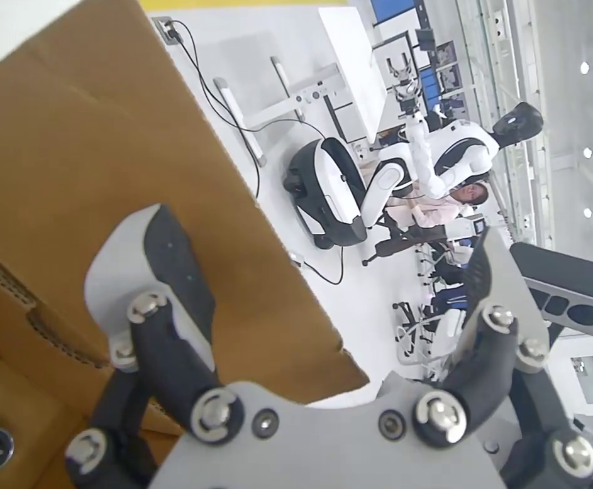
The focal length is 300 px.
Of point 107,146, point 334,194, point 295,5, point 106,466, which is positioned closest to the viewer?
point 106,466

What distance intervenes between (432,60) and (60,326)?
6765 mm

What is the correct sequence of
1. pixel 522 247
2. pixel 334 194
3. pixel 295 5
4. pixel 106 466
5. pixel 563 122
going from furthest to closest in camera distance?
pixel 563 122 > pixel 295 5 > pixel 334 194 > pixel 522 247 > pixel 106 466

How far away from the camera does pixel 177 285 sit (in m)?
0.093

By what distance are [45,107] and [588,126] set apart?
25.397 ft

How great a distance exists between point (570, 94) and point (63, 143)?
7.616m

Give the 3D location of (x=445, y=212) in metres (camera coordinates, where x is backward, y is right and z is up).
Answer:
(-2.064, 1.074, 0.224)

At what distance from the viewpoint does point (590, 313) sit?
0.146m

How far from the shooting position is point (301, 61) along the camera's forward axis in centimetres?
236.8

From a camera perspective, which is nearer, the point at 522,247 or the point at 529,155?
the point at 522,247

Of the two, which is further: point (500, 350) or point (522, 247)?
point (522, 247)

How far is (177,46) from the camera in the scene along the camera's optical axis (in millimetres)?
1276

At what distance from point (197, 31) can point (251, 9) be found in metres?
0.699

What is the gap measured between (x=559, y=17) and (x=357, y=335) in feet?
21.197

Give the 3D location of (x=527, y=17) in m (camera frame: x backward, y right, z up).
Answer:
(-4.422, 4.152, 4.095)

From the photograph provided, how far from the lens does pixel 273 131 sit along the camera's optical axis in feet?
6.123

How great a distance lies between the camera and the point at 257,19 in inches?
74.72

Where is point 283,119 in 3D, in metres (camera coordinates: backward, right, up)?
(-1.979, -0.092, 0.850)

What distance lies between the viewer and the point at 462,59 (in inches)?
213.83

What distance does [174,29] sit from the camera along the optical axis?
1.265m

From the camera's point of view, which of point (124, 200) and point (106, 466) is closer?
point (106, 466)

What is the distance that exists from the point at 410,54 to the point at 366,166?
998 millimetres

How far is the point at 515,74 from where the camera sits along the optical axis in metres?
5.063
